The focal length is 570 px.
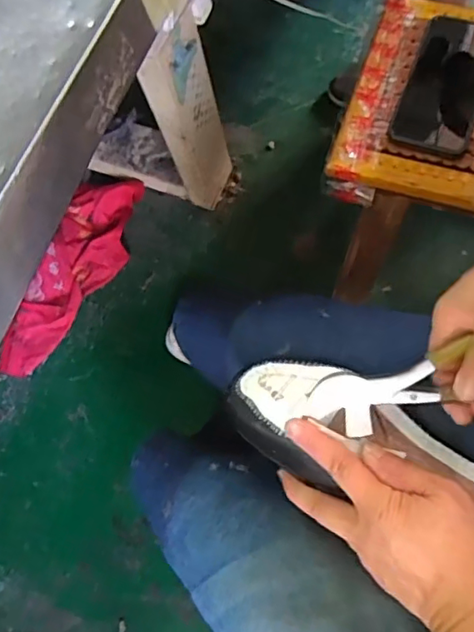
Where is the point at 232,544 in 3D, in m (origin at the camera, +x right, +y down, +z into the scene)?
(-0.004, 0.176, 0.451)

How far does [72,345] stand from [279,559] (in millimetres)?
724

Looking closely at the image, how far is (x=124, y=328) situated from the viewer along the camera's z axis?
1062 millimetres

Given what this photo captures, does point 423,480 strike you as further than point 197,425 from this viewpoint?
No

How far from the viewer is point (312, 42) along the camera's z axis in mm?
1225

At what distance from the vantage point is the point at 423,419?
0.42 m

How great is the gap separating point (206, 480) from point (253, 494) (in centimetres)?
4.5

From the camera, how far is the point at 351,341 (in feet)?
1.55

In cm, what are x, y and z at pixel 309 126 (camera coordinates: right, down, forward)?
(14.9, -39.3, 114.8)

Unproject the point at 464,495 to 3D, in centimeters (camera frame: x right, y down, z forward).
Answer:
(14.2, 11.1, 36.3)

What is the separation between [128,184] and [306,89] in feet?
1.46

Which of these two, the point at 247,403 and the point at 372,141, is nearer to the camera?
the point at 247,403

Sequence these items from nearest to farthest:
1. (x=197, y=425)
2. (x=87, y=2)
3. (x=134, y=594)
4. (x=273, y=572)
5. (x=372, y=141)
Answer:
(x=87, y=2)
(x=273, y=572)
(x=372, y=141)
(x=134, y=594)
(x=197, y=425)

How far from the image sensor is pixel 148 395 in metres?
1.04

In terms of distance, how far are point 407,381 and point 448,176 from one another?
0.28 m

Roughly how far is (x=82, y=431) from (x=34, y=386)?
12.8cm

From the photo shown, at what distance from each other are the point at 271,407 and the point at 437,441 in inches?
4.82

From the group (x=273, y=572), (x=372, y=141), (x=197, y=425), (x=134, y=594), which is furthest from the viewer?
(x=197, y=425)

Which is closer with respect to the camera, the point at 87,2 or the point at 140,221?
the point at 87,2

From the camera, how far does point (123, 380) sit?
3.414 ft

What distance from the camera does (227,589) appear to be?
1.457ft

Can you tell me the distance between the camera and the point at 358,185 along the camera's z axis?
594 millimetres

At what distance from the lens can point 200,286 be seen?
3.537 ft
